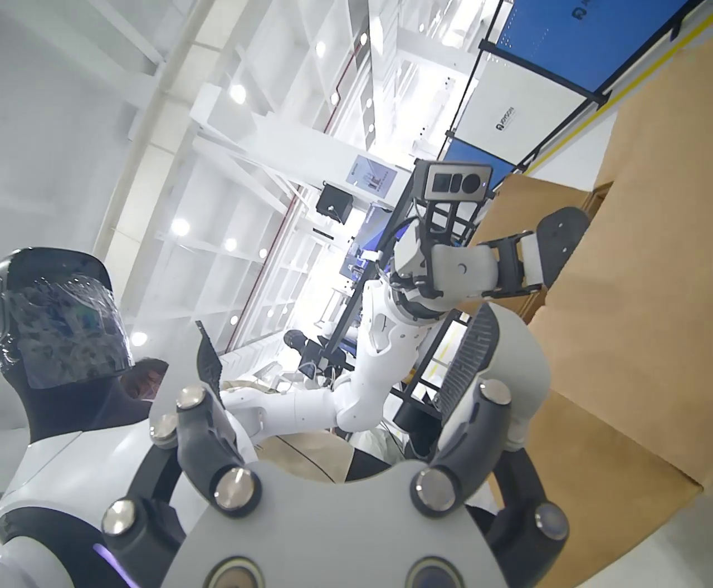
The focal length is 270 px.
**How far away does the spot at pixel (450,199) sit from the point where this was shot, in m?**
0.255

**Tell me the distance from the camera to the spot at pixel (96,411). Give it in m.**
0.349

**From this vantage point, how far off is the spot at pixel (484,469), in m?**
0.061

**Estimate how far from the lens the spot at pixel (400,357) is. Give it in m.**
0.379

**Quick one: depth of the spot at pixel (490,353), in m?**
0.077

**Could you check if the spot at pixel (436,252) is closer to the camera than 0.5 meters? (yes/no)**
Yes

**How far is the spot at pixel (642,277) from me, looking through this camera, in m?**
0.141

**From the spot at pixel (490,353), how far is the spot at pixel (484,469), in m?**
0.029

